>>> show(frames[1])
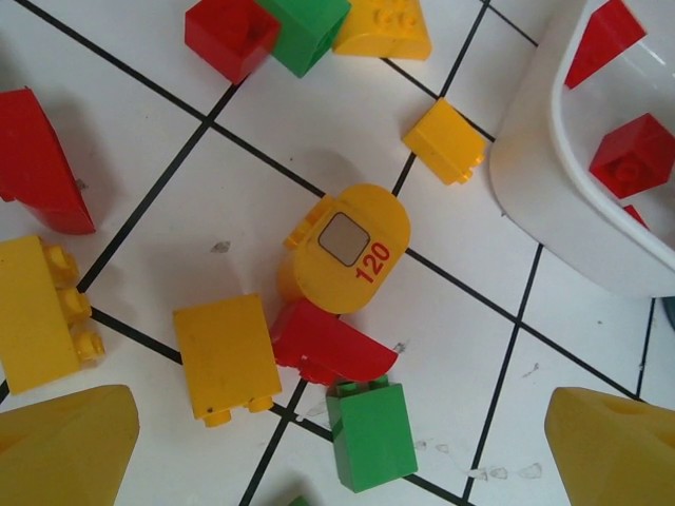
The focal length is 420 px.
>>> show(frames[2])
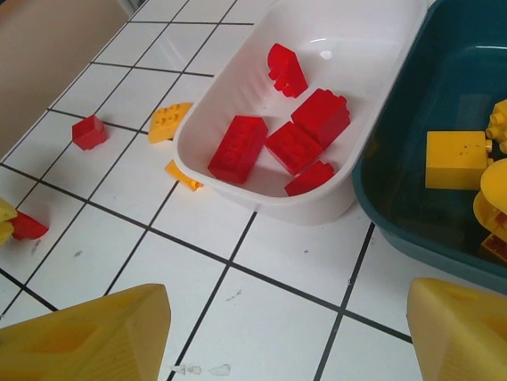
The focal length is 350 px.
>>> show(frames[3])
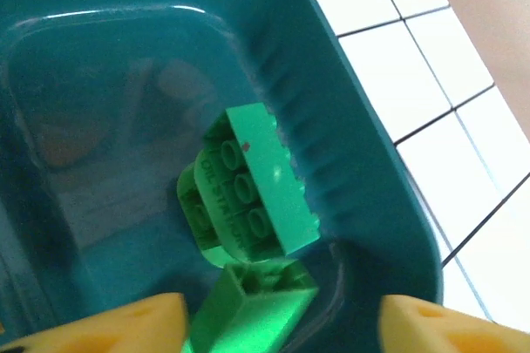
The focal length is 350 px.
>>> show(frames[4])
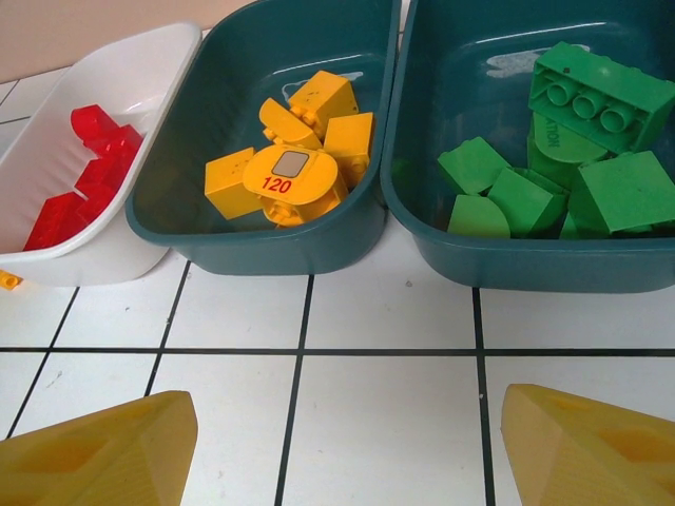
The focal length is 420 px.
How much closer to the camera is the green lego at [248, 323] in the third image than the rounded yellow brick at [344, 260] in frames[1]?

5.2 cm

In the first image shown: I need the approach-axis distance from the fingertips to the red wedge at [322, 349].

about 6.1 cm

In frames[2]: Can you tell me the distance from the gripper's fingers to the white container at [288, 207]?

about 14.0 cm

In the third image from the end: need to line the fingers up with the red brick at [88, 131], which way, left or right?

left

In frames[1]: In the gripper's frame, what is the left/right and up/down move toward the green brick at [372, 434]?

right 1.4 cm, down 7.5 cm

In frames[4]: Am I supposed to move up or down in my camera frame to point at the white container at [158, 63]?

up

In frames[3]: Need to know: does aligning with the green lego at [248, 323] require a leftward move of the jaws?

yes

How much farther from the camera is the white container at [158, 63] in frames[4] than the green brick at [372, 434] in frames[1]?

22.2 cm

